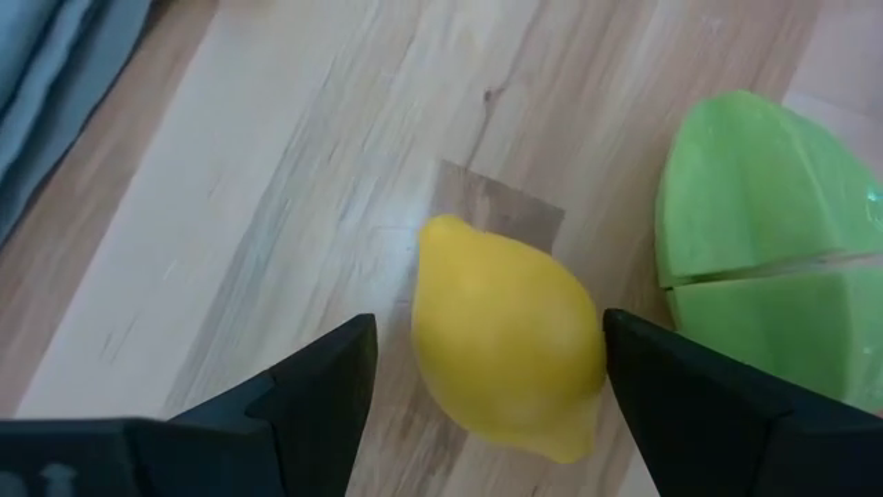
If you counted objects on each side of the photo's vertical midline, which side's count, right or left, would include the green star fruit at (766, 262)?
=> right
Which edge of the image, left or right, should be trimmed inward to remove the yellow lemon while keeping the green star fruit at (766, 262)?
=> left
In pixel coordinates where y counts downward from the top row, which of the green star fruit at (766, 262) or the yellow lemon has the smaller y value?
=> the green star fruit
